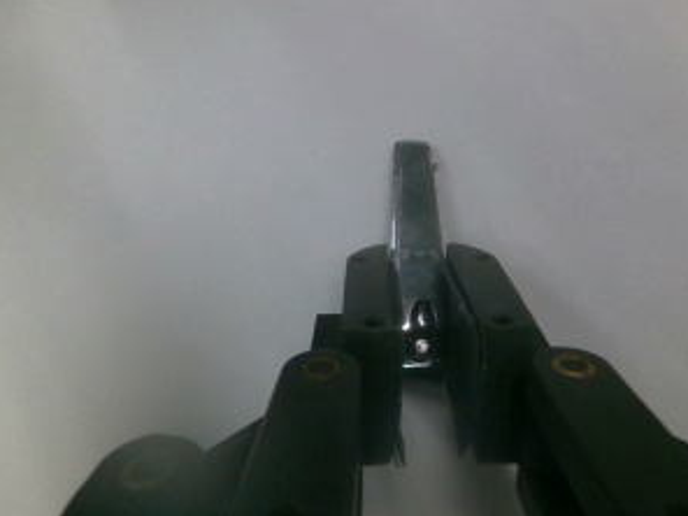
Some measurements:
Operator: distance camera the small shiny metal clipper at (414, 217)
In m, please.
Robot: Around 0.095m.
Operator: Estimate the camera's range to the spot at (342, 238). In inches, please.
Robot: Depth: 4.7in.
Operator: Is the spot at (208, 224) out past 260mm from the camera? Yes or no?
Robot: No.
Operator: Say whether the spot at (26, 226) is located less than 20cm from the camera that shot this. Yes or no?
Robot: Yes.
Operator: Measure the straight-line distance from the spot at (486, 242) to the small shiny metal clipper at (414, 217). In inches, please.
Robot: About 1.1in apart.
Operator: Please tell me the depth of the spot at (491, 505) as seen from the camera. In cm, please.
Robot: It's 9.6cm away.
